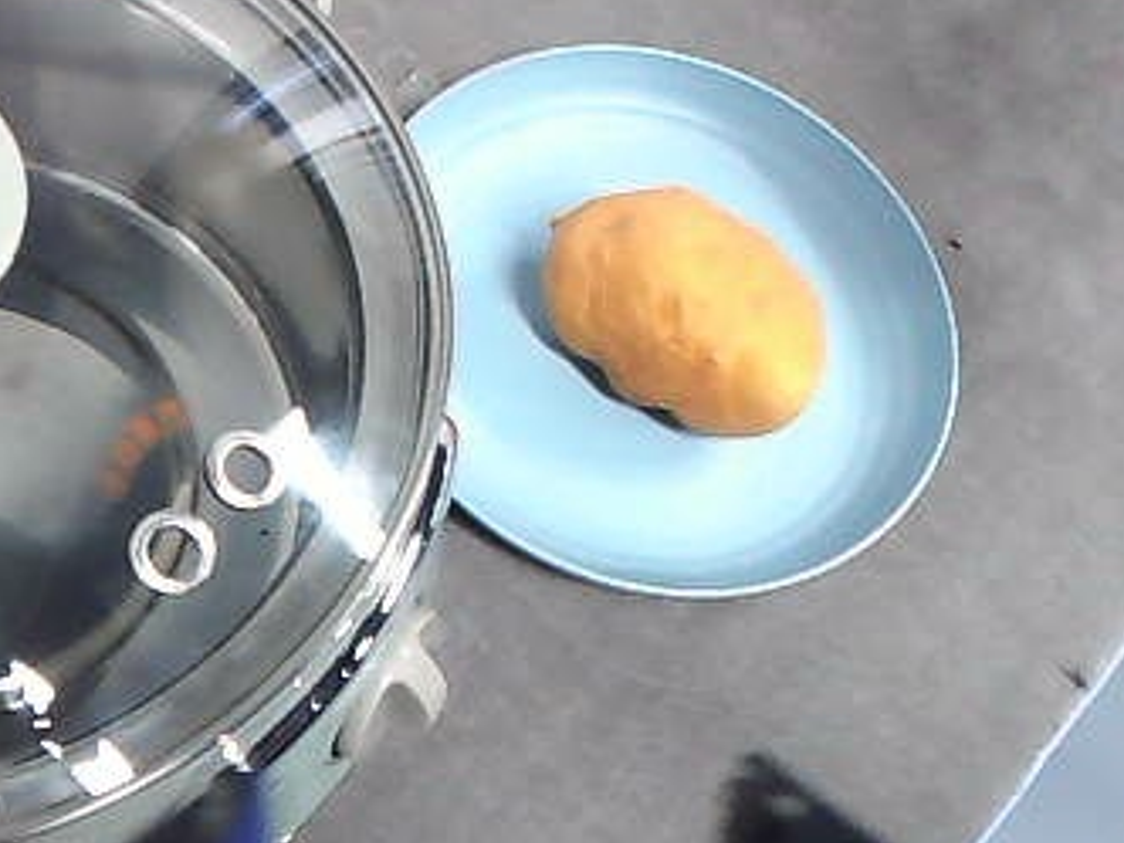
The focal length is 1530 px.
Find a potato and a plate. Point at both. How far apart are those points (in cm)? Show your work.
Potato: at (682, 306), depth ≈ 44.7 cm
Plate: at (885, 330), depth ≈ 51.8 cm
Difference across the image ≈ 7.7 cm
Depth difference = 51.8 − 44.7 = 7.1 cm
Straight-line distance = √(difference across the image² + depth difference²) = √(7.7² + 7.1²) = 10.5 cm
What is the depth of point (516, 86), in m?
0.519
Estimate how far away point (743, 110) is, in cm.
53.8
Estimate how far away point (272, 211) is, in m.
0.377
